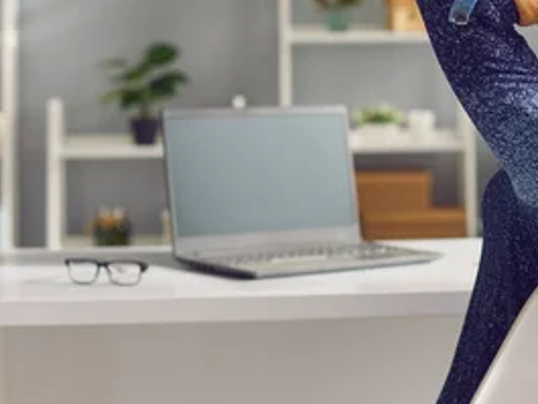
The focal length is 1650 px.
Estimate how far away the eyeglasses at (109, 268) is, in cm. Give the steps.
Edges: (64, 265), (148, 267)
Actual span ≈ 13.3 cm
Span in pixels = √((148 − 64)² + (267 − 265)²) = 84 px
Distance from the camera = focal length × actual span ÷ span in pixels = 1650 × 13.3 ÷ 84 = 261.2 cm
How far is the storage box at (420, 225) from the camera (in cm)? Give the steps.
Edges: (361, 225), (466, 221)
Actual span ≈ 35.3 cm
Span in pixels = √((466 − 361)² + (225 − 221)²) = 105 px
Distance from the camera = focal length × actual span ÷ span in pixels = 1650 × 35.3 ÷ 105 = 554.7 cm
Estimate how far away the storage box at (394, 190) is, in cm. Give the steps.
Edges: (357, 194), (432, 193)
Actual span ≈ 25.8 cm
Span in pixels = √((432 − 357)² + (194 − 193)²) = 75 px
Distance from the camera = focal length × actual span ÷ span in pixels = 1650 × 25.8 ÷ 75 = 567.6 cm
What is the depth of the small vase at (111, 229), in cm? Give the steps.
Edges: (91, 227), (131, 227)
Actual span ≈ 13.5 cm
Span in pixels = 131 − 91 = 40 px
Distance from the camera = focal length × actual span ÷ span in pixels = 1650 × 13.5 ÷ 40 = 556.9 cm
